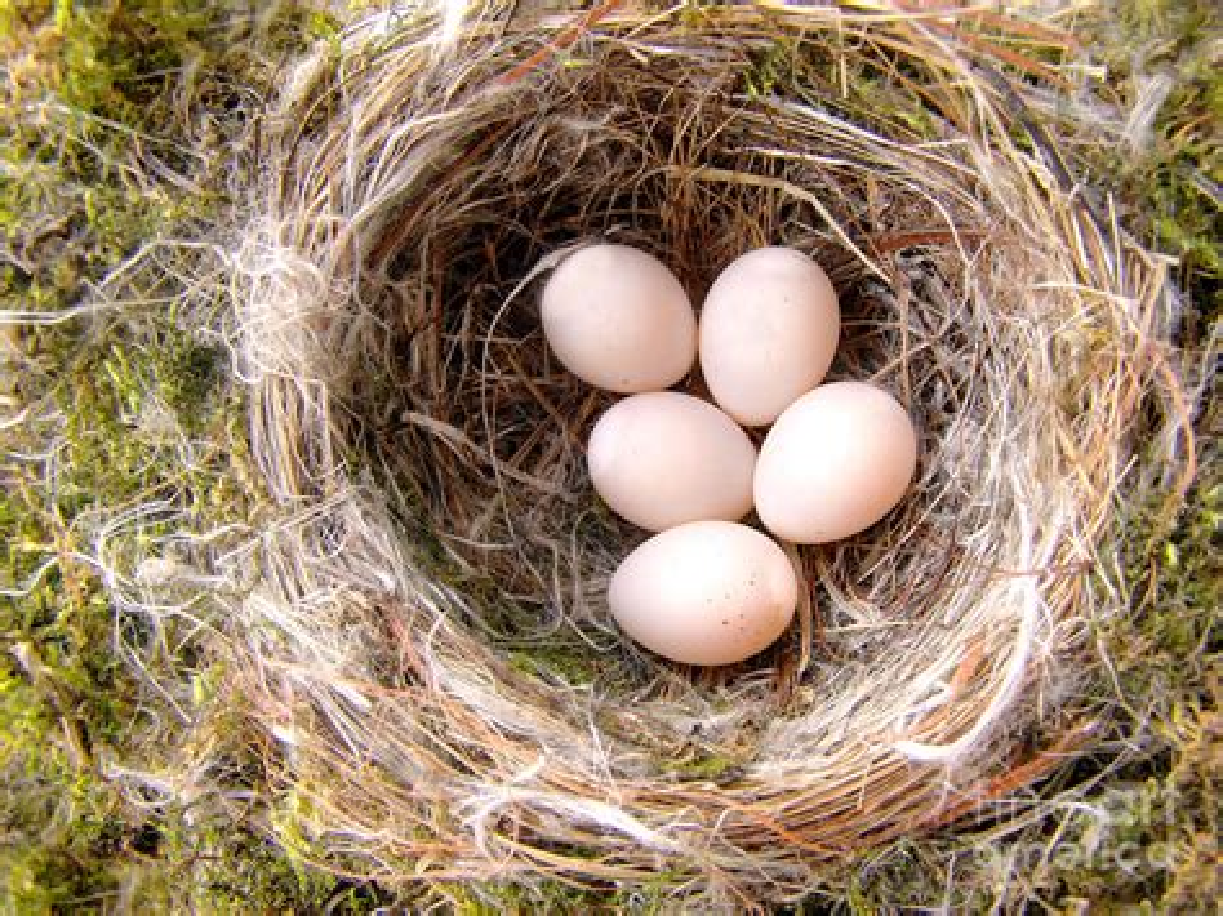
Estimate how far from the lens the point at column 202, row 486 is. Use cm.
About 16.1 cm from the camera.
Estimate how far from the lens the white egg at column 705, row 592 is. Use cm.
About 17.0 cm from the camera.
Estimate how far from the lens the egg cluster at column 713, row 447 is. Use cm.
About 18.0 cm from the camera.
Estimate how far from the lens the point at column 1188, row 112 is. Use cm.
About 15.6 cm from the camera.
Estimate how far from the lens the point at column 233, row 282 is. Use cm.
About 16.1 cm from the camera.
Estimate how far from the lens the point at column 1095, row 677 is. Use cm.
About 15.2 cm from the camera.
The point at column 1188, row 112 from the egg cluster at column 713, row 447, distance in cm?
Around 5.7 cm.
